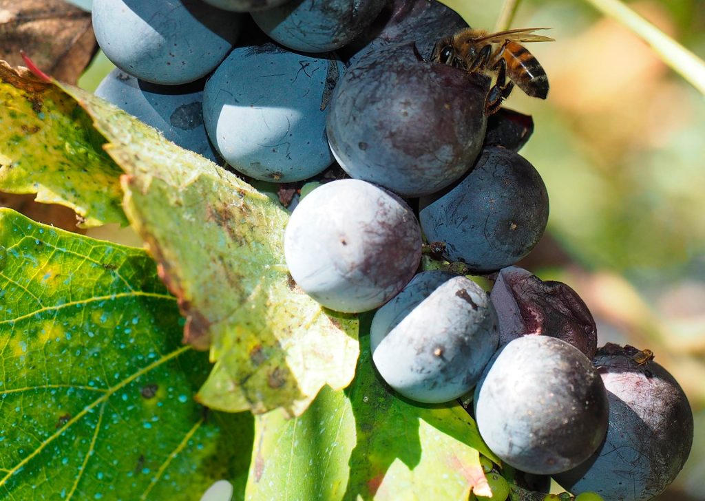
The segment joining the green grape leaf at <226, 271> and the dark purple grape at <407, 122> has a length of 0.025 m.
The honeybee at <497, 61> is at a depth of 0.114 m.
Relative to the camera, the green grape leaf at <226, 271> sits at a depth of 0.106 m.
